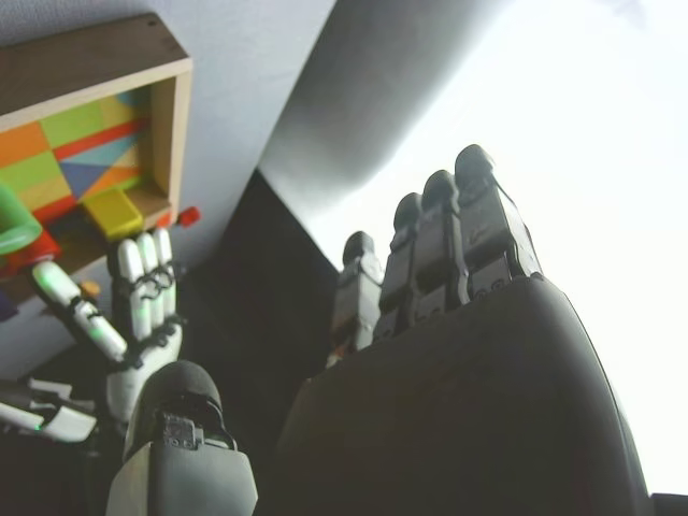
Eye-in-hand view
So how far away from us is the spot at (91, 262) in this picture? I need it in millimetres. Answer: About 308 mm
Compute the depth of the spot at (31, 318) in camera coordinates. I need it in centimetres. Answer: About 40.6 cm
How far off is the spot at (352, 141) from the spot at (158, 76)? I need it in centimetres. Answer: About 31.4 cm
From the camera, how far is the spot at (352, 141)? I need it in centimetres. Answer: About 45.5 cm
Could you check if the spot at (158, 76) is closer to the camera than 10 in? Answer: Yes
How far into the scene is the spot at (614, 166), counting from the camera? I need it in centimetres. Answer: About 33.6 cm
